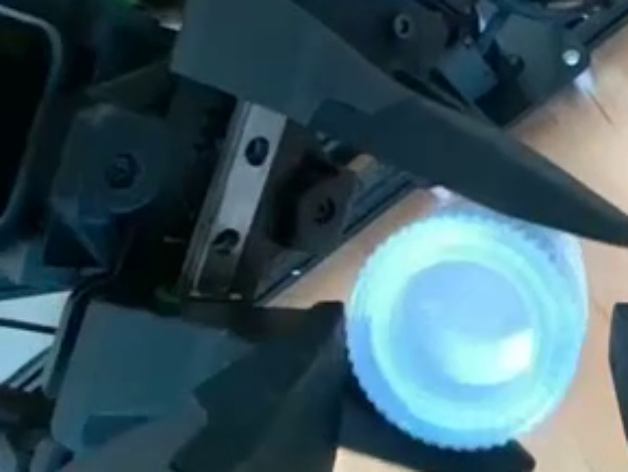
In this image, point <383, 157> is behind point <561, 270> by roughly 2.0 centimeters.
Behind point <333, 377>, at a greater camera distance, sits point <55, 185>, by 6.4 centimeters.
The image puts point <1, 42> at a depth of 13.2 centimeters.
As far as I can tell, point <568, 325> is 8.4 centimeters from the camera.
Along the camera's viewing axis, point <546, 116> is 40.1 centimeters out.
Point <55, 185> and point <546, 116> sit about 32.9 centimeters from each other.
